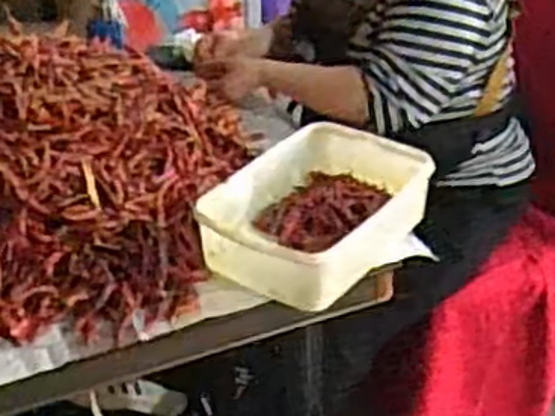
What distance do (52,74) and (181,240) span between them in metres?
0.267

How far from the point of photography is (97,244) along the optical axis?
3.636 feet

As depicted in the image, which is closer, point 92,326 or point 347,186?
point 92,326

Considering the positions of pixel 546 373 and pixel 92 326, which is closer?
pixel 92 326

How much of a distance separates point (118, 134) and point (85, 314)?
0.729ft

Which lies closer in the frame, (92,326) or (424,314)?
(92,326)

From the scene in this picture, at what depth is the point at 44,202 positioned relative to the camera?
1.088 m

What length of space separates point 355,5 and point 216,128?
361mm

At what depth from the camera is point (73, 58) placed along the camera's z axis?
4.090ft

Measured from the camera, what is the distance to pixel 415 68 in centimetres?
137.1

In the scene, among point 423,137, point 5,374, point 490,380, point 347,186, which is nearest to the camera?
point 5,374

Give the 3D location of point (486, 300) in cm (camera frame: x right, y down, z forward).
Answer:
(35.0, 15.5, 157.1)

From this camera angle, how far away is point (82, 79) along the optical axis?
3.955 feet

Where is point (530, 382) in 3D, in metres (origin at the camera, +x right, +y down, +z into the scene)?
(0.454, 0.313, 1.685)

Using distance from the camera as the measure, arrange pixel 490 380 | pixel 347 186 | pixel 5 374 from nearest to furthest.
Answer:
1. pixel 5 374
2. pixel 347 186
3. pixel 490 380

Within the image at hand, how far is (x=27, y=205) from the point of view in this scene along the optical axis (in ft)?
3.544

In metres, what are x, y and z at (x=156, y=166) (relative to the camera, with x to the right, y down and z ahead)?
(-0.153, -0.052, 1.186)

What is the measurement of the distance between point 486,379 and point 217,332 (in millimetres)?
720

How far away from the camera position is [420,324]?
1543 mm

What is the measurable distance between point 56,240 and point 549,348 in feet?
3.160

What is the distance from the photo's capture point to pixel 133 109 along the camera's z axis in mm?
1188

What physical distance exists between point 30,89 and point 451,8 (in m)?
0.605

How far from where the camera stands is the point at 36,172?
3.553ft
